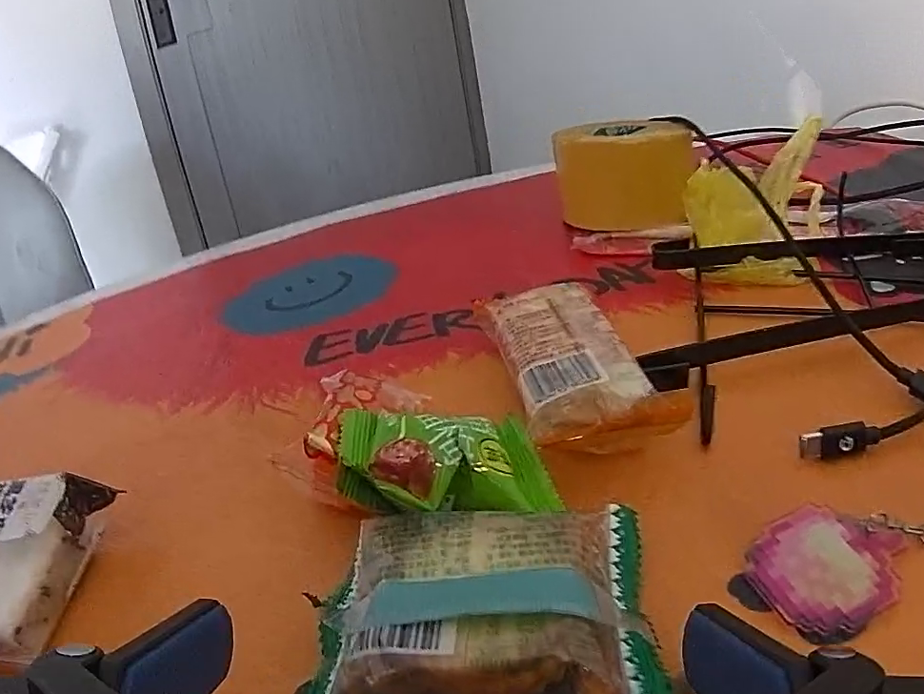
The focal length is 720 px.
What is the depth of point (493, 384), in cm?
26.9
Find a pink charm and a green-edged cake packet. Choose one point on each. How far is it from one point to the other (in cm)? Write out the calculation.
Pink charm: at (826, 571), depth ≈ 16.7 cm
Green-edged cake packet: at (456, 609), depth ≈ 15.6 cm
Offset in the image plane ≈ 9.7 cm
Depth offset = 16.7 − 15.6 = 1.1 cm
Distance = √(offset in the image plane² + depth offset²) = √(9.7² + 1.1²) = 9.8 cm
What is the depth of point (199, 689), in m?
0.11
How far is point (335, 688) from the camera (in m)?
0.15
